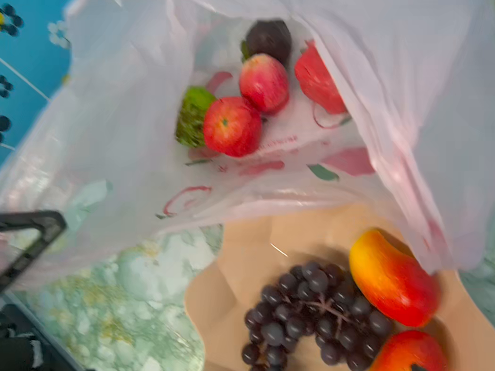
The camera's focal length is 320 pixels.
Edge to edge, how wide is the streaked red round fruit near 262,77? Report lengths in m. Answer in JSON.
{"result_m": 0.065}
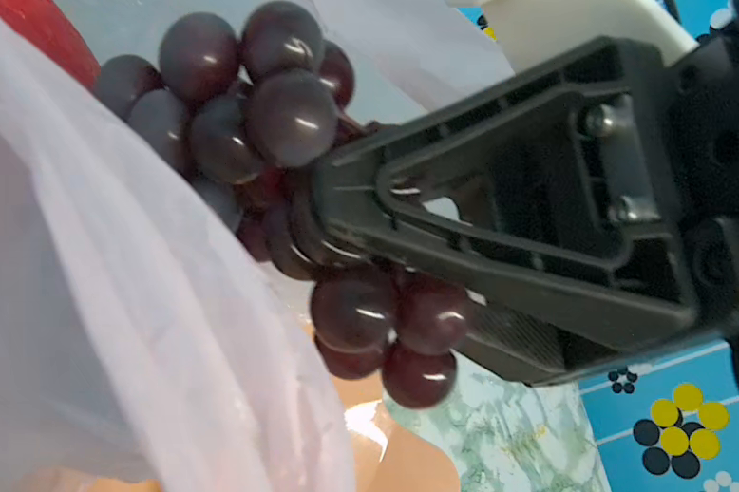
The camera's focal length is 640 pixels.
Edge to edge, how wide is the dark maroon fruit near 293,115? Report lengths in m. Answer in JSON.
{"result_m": 0.018}
